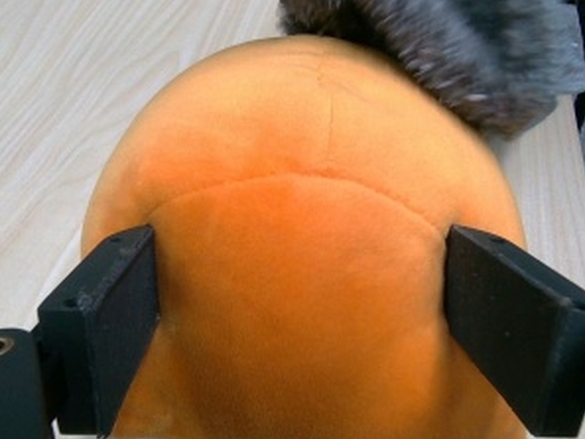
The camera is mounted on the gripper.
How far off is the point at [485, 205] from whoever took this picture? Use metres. ~0.098 meters
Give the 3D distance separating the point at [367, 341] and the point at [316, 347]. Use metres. ~0.010 meters
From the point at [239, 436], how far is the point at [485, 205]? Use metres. ~0.074 meters
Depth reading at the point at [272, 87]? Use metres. ~0.092 meters
